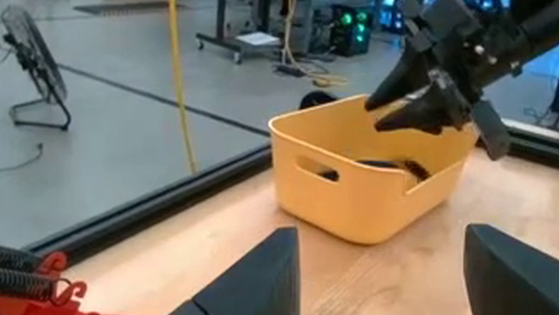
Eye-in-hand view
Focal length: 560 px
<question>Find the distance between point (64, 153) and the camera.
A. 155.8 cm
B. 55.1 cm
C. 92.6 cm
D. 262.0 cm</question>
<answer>D. 262.0 cm</answer>
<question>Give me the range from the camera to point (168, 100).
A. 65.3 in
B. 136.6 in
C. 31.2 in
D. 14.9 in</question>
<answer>B. 136.6 in</answer>
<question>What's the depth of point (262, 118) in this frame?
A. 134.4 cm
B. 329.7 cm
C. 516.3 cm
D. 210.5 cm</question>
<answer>B. 329.7 cm</answer>
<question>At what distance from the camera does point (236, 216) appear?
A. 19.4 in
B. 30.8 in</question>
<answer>A. 19.4 in</answer>
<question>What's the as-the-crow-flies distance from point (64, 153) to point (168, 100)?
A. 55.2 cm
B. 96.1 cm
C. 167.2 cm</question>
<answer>B. 96.1 cm</answer>
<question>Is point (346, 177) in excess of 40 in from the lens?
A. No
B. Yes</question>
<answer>A. No</answer>
